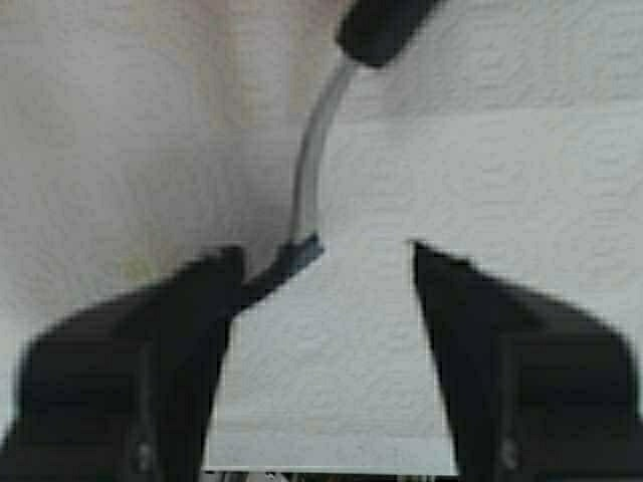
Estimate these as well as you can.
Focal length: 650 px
Compute the depth of the surface at (x=312, y=391) in camera coordinates. Reply in plain English.
Its depth is about 9.3 in.
the depth at the surface at (x=324, y=390)? Reply in plain English.
Depth: 9.3 in.
